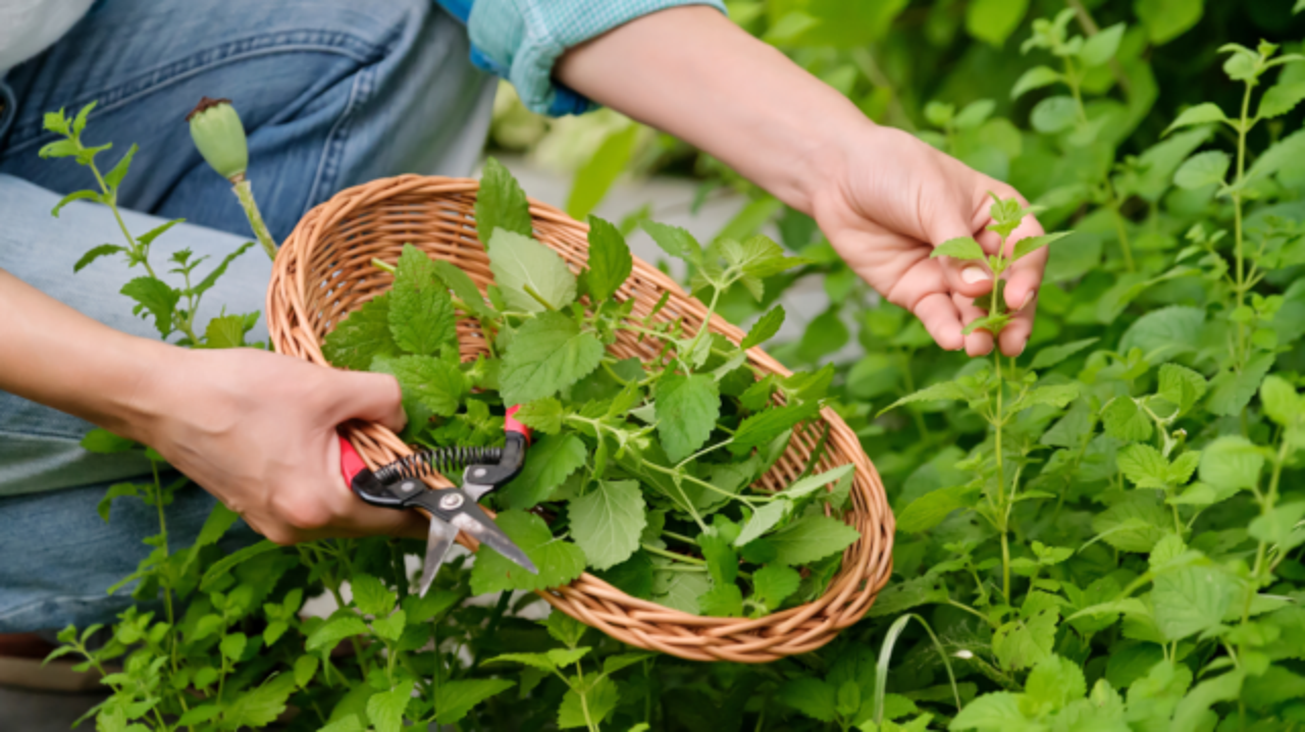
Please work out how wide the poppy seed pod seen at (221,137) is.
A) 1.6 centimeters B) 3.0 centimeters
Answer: B
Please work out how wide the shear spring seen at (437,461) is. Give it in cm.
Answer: 1.2 centimeters
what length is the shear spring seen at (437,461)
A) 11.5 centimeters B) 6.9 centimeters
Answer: B
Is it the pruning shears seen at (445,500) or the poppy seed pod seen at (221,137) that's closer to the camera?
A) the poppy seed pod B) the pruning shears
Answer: B
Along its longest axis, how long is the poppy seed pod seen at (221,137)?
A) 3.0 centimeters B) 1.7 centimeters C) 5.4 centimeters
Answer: C
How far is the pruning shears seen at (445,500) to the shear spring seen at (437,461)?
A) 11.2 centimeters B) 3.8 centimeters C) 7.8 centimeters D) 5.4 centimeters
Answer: B
